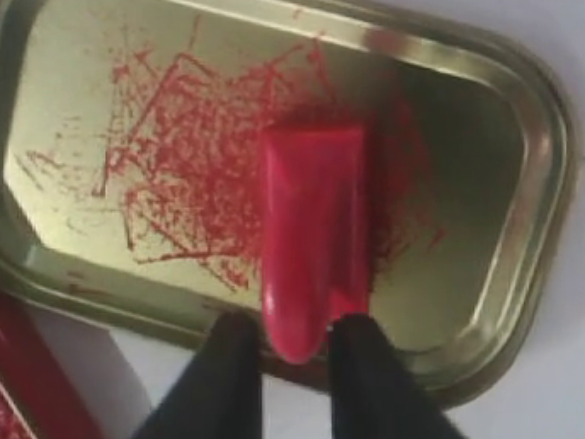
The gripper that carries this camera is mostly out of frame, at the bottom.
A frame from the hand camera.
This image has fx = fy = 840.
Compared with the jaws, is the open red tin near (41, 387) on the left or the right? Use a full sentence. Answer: The open red tin near (41, 387) is positioned to the gripper's left.
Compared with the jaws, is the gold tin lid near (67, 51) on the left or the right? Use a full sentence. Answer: The gold tin lid near (67, 51) is positioned to the gripper's left.
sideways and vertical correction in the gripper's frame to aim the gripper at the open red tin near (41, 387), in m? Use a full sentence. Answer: To line the gripper up with the open red tin near (41, 387) in its own frame, it should move 0.058 m to the left and 0.042 m down.
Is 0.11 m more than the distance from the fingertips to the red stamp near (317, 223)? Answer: Yes
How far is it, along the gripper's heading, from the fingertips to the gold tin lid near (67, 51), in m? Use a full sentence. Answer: Only counting the approach direction, the gold tin lid near (67, 51) is forward of the fingertip plane by 0.092 m.
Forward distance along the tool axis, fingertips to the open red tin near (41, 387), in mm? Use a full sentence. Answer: Projected onto the approach axis, the distance from the fingertips to the open red tin near (41, 387) comes to 71 mm.
